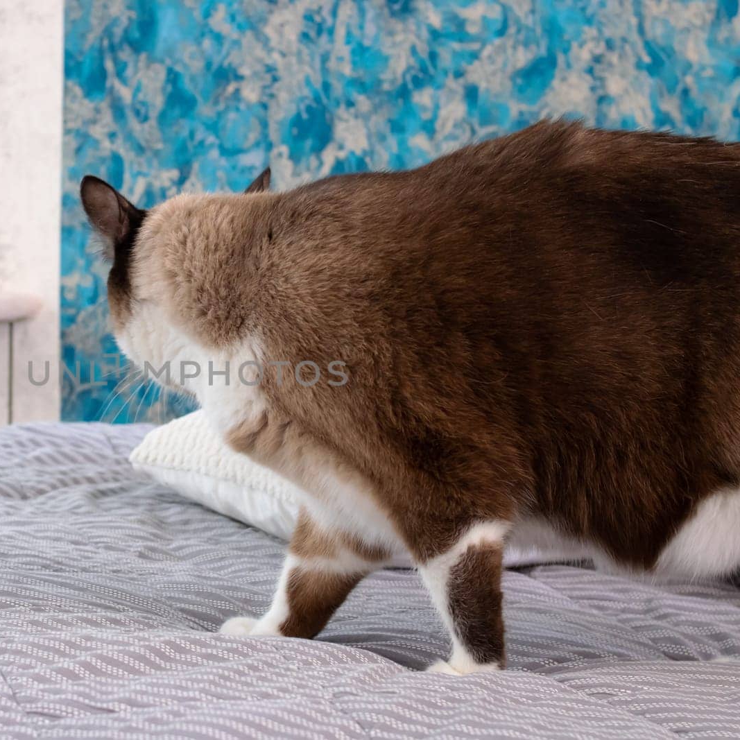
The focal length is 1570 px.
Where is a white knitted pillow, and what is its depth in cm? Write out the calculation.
Position in the image: (260, 485)
Endpoints: (133, 451), (582, 558)
Span in pixels = sqrt((582 - 133)^2 + (558 - 451)^2) = 462 px
True span ≈ 39.7 cm
Distance = focal length * true span / span in pixels = 1570 * 39.7 / 462 = 134.9 cm
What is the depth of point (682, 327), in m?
0.975
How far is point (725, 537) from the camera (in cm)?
99.7
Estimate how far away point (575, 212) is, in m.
0.993
